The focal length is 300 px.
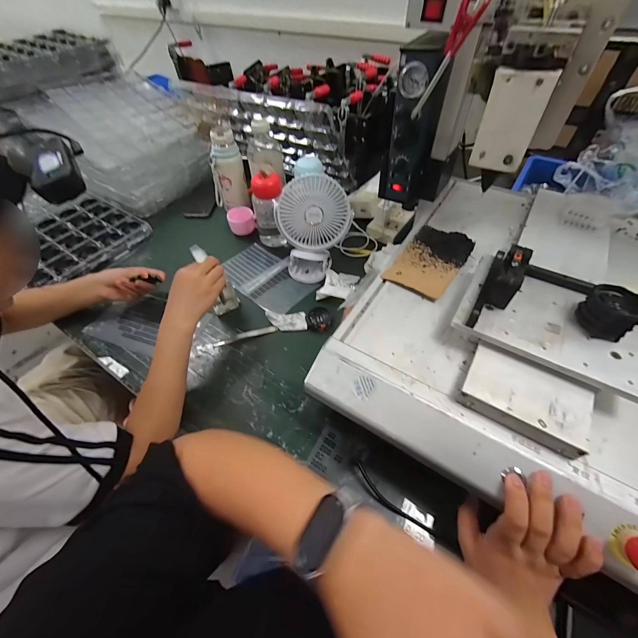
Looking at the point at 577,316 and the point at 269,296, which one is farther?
the point at 269,296

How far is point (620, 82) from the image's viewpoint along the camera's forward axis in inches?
26.98

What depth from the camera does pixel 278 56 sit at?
1.413 metres

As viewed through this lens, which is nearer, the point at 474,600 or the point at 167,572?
the point at 474,600

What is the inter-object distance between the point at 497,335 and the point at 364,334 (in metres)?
0.159

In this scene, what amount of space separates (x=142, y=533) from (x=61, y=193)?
14.89 inches

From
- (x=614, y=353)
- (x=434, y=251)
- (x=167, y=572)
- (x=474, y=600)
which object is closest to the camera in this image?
(x=474, y=600)

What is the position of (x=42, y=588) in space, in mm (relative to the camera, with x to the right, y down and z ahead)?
(-178, 173, 190)

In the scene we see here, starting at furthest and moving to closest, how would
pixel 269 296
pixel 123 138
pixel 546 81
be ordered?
pixel 123 138, pixel 269 296, pixel 546 81

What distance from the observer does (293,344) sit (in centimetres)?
57.4

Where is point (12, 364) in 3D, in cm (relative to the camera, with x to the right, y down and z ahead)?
(-172.4, 25.3, 166.2)

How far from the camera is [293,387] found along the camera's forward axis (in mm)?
520

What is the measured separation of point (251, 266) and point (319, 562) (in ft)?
2.018

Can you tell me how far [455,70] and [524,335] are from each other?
0.415 m

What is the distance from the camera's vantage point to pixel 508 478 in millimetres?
299

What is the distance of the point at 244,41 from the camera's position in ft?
4.469

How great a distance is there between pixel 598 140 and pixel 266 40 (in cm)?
141.9

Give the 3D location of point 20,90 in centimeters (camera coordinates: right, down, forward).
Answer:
(-91.9, -70.3, 91.0)

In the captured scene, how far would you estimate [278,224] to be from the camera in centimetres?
62.8

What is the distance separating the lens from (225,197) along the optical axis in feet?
2.683

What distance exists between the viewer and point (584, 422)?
0.981 ft

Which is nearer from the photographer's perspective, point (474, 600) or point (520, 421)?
point (474, 600)

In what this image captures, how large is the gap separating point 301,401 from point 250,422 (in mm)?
89
